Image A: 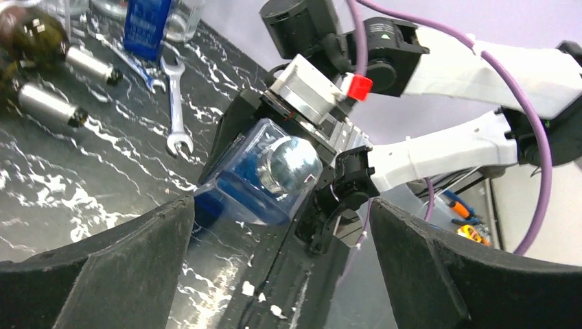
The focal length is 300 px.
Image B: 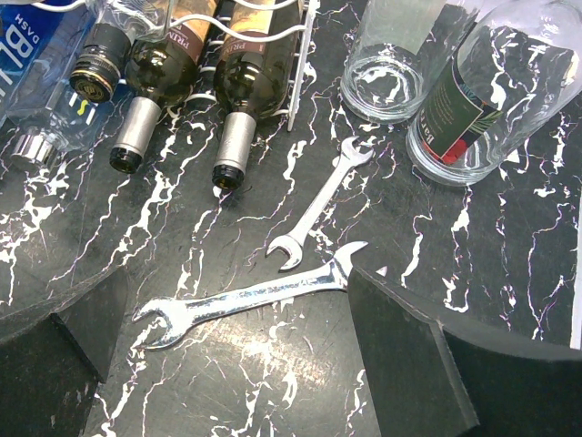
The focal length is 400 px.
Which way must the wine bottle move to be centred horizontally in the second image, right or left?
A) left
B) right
B) right
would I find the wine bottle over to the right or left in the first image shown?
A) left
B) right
A) left
